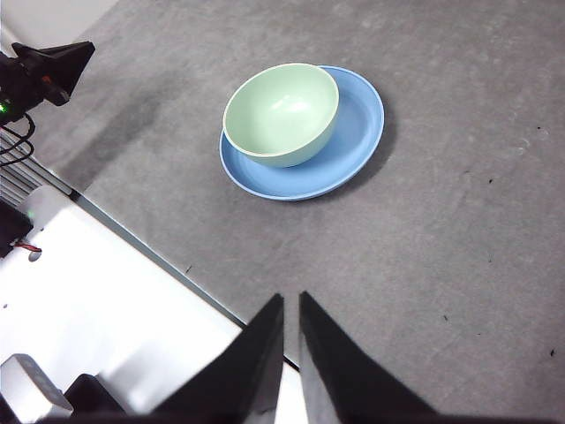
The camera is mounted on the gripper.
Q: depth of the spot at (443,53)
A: 495 mm.
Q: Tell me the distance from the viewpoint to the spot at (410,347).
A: 344 mm.
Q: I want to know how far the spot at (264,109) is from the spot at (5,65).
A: 284 mm.
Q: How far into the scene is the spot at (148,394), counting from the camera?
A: 383 mm.
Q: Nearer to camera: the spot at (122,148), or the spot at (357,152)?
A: The spot at (357,152).
